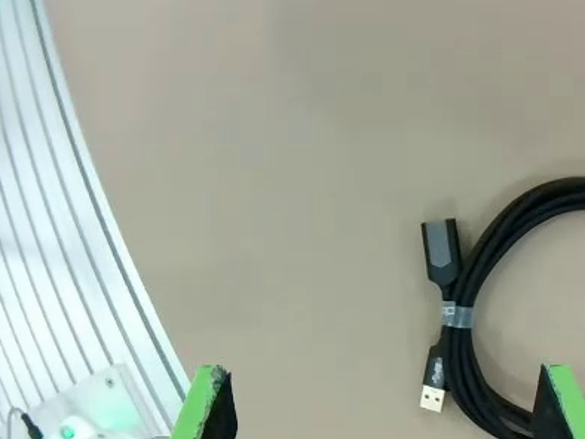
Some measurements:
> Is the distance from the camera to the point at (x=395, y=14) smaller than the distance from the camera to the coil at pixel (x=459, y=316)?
no
